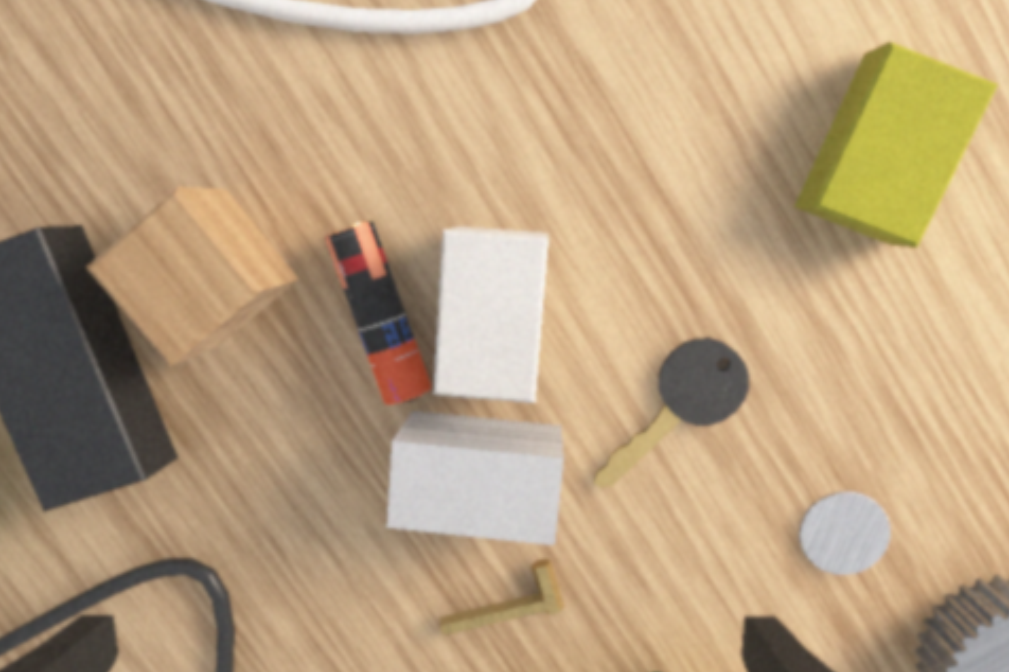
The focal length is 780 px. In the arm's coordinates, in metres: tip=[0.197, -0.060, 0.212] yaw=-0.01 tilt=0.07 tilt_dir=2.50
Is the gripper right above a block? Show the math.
Block: pixel (475, 478)
Where the gripper would land: (491, 407)
Offset right in the image ≈ -0.002 m
Offset up in the image ≈ -0.011 m
Image right, in the arm's axes = (cos(yaw), sin(yaw)) = (cos(-0.01), sin(-0.01)) = (1.000, -0.010)
Image up, in the arm's axes = (-sin(yaw), cos(yaw)) = (0.010, 1.000)
Move = offset right * image right + offset up * image up = -0.002 * (1.000, -0.010) + (-0.011) * (0.010, 1.000) = (-0.002, -0.011) m
Target = tip + move = (0.197, -0.060) + (-0.002, -0.011) = (0.195, -0.071) m
Length of the move = sqrt((-0.002)^2 + (-0.011)^2) = 0.011 m
Lined up (within 0.02 m)? 0.011 < 0.02, so yes
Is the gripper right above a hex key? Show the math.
Hex key: pixel (511, 607)
Where the gripper would land: (491, 407)
Offset right in the image ≈ 0.007 m
Offset up in the image ≈ -0.061 m
Image right, in the arm's axes = (cos(yaw), sin(yaw)) = (cos(-0.01), sin(-0.01)) = (1.000, -0.010)
Image up, in the arm's axes = (-sin(yaw), cos(yaw)) = (0.010, 1.000)
Move = offset right * image right + offset up * image up = 0.007 * (1.000, -0.010) + (-0.061) * (0.010, 1.000) = (0.006, -0.061) m
Target = tip + move = (0.197, -0.060) + (0.006, -0.061) = (0.203, -0.121) m
Length of the move = sqrt(0.006^2 + (-0.061)^2) = 0.061 m
Lined up (within 0.02 m)? 0.061 >= 0.02, so no
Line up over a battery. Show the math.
Battery: pixel (378, 312)
Where the gripper would land: (491, 407)
Offset right in the image ≈ -0.029 m
Offset up in the image ≈ 0.030 m
Image right, in the arm's axes = (cos(yaw), sin(yaw)) = (cos(-0.01), sin(-0.01)) = (1.000, -0.010)
Image up, in the arm's axes = (-sin(yaw), cos(yaw)) = (0.010, 1.000)
Move = offset right * image right + offset up * image up = -0.029 * (1.000, -0.010) + 0.030 * (0.010, 1.000) = (-0.029, 0.030) m
Target = tip + move = (0.197, -0.060) + (-0.029, 0.030) = (0.168, -0.030) m
Length of the move = sqrt((-0.029)^2 + 0.030^2) = 0.042 m
Lined up before moving (within 0.02 m)? 0.042 >= 0.02, so no
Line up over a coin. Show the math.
Coin: pixel (844, 533)
Where the gripper would land: (491, 407)
Offset right in the image ≈ 0.103 m
Offset up in the image ≈ -0.036 m
Image right, in the arm's axes = (cos(yaw), sin(yaw)) = (cos(-0.01), sin(-0.01)) = (1.000, -0.010)
Image up, in the arm's axes = (-sin(yaw), cos(yaw)) = (0.010, 1.000)
Move = offset right * image right + offset up * image up = 0.103 * (1.000, -0.010) + (-0.036) * (0.010, 1.000) = (0.103, -0.037) m
Target = tip + move = (0.197, -0.060) + (0.103, -0.037) = (0.300, -0.097) m
Length of the move = sqrt(0.103^2 + (-0.037)^2) = 0.109 m
Lined up before moving (within 0.02 m)? 0.109 >= 0.02, so no
